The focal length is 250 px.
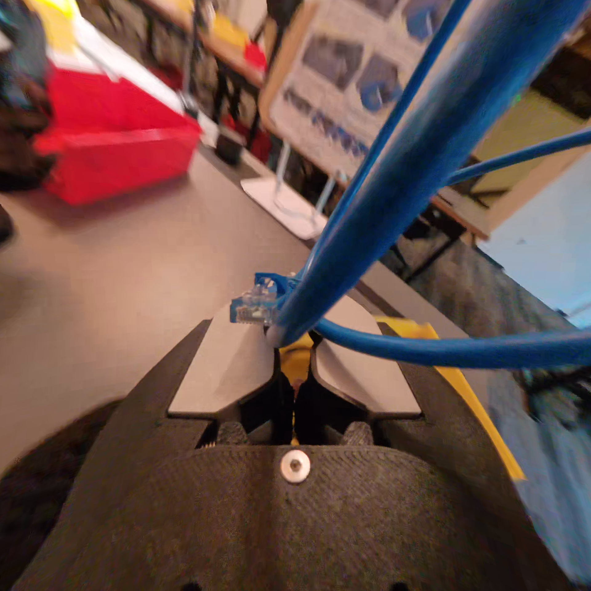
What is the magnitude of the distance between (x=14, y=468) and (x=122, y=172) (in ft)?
1.344

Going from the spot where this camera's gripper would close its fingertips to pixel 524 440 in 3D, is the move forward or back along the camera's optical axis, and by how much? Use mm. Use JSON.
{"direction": "forward", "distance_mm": 1478}

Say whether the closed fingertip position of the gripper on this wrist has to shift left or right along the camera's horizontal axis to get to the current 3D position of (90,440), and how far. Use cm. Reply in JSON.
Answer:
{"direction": "left", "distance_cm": 17.5}

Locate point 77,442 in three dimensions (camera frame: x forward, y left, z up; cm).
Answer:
(20.6, 18.1, -12.2)

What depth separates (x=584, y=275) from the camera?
11.304 ft

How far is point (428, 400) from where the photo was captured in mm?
67

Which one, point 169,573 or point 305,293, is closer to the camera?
point 169,573

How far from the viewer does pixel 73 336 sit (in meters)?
0.269

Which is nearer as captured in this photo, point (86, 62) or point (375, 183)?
point (375, 183)

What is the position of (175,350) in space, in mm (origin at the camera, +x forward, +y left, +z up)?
(81, 39, -18)

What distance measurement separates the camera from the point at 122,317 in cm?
30.3

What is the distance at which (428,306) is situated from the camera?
0.667m

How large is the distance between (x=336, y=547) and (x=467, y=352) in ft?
0.144

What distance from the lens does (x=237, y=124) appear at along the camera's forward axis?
2.289 metres

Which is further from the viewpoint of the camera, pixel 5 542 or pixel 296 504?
pixel 5 542

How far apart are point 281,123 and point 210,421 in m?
0.643

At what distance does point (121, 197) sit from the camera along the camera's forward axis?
429mm

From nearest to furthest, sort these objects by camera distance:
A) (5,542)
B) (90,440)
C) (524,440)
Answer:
1. (5,542)
2. (90,440)
3. (524,440)

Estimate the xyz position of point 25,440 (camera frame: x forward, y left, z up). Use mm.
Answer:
(208, 226, -121)

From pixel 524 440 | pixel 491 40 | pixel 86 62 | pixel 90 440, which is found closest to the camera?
pixel 491 40

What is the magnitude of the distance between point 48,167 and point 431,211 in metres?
1.762

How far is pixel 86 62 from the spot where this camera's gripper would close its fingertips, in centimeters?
105.7

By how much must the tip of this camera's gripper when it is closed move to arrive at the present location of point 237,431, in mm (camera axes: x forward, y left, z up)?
(-86, 14, -41)

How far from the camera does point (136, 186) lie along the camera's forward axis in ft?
1.510

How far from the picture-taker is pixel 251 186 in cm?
65.1

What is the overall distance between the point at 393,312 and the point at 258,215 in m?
0.389

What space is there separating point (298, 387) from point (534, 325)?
156.46 inches
